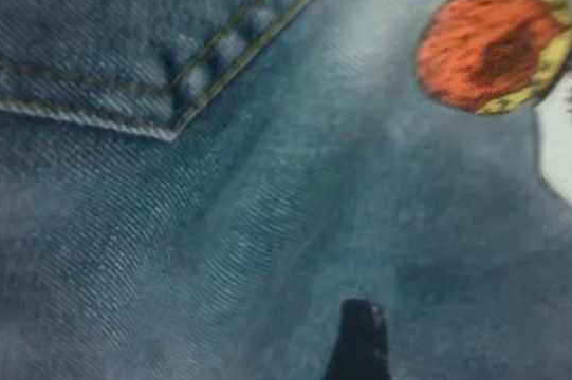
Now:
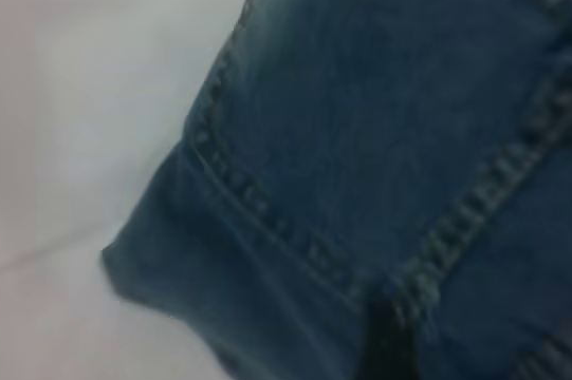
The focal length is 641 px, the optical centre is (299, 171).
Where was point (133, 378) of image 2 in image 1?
out of view
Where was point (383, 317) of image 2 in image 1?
on the gripper
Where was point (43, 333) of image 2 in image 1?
out of view
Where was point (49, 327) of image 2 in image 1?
out of view
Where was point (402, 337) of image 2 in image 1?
on the gripper
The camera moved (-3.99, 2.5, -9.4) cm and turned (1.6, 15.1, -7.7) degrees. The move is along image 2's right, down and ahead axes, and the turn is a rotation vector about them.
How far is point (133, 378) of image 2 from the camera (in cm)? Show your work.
Same point in image 1: out of view, so can't triangulate
Depth by eye ≈ 30.2 cm
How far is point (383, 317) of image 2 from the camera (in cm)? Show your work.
Same point in image 1: it moves with the camera, so can't triangulate
Depth by eye ≈ 11.6 cm
